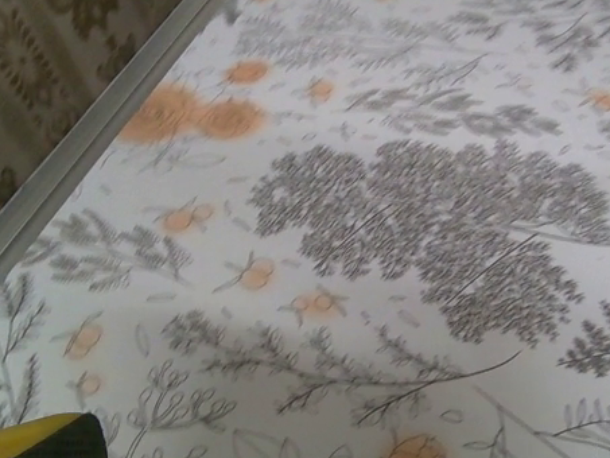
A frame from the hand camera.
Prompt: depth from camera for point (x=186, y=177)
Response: Point (x=186, y=177) sits about 0.254 m away.

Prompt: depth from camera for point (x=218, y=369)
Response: Point (x=218, y=369) sits about 0.192 m away.

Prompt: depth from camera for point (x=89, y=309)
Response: Point (x=89, y=309) sits about 0.214 m away.

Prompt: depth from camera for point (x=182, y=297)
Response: Point (x=182, y=297) sits about 0.212 m away.

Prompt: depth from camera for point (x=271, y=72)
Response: Point (x=271, y=72) sits about 0.297 m away.

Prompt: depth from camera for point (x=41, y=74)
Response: Point (x=41, y=74) sits about 0.331 m away.

